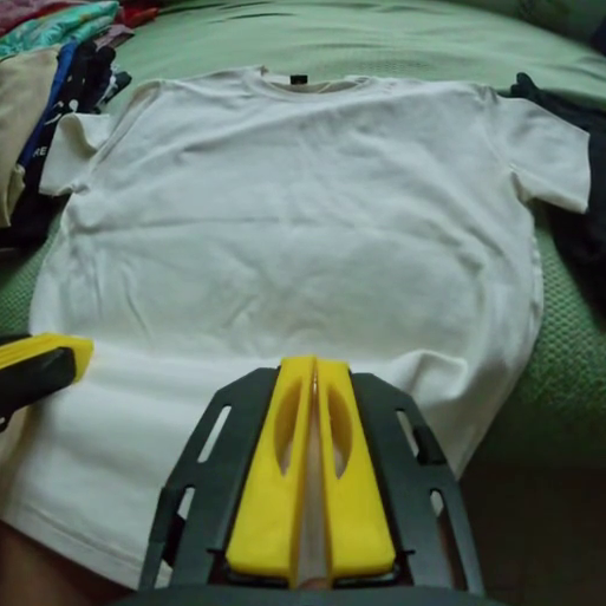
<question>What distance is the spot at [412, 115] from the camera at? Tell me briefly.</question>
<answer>Depth: 367 mm.</answer>
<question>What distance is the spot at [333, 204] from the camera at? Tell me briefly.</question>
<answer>Depth: 305 mm.</answer>
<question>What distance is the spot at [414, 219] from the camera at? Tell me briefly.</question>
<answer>Depth: 287 mm.</answer>
